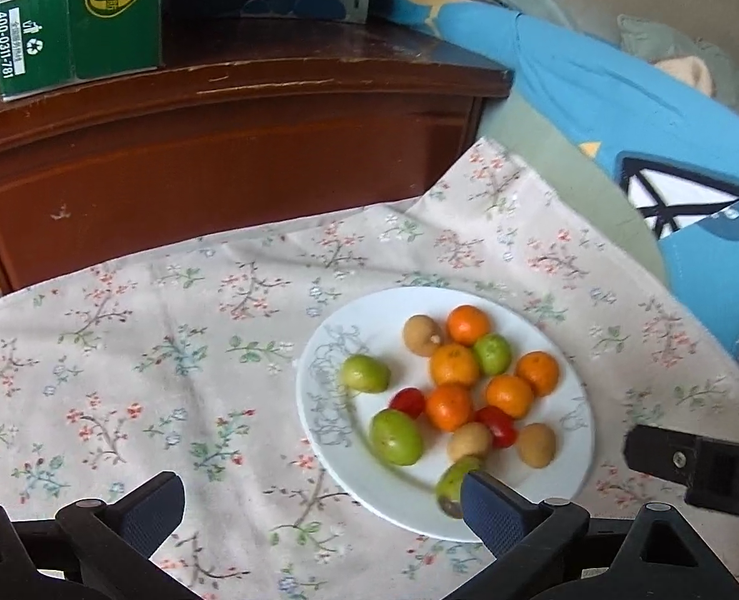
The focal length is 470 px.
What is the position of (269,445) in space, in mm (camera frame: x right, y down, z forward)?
(-59, 86, 264)

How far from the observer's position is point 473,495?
0.409 ft

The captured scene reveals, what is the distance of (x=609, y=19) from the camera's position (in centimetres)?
81.2

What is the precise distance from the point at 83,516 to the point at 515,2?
1.811ft

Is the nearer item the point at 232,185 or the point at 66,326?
the point at 66,326

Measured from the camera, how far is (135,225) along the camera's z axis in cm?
33.9

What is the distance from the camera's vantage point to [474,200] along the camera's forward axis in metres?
0.437

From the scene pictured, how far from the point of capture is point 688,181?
274 millimetres

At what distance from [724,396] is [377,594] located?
0.951ft

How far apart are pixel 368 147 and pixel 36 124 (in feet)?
0.887

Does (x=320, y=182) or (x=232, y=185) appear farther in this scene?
(x=320, y=182)

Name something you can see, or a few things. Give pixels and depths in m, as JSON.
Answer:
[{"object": "plate", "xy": [406, 500], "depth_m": 0.238}, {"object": "cloth", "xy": [104, 370], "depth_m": 0.280}, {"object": "cabinet", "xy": [211, 139], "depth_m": 0.324}]

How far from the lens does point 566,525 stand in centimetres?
8.3

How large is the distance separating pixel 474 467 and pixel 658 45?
1041 millimetres

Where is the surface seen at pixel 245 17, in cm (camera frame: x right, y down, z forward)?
(-13.8, -34.8, 47.7)

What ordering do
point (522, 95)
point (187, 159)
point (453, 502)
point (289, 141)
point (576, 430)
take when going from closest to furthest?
point (453, 502) → point (576, 430) → point (187, 159) → point (289, 141) → point (522, 95)

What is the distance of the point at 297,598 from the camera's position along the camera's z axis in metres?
0.197

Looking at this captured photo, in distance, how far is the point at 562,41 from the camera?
34.3 centimetres
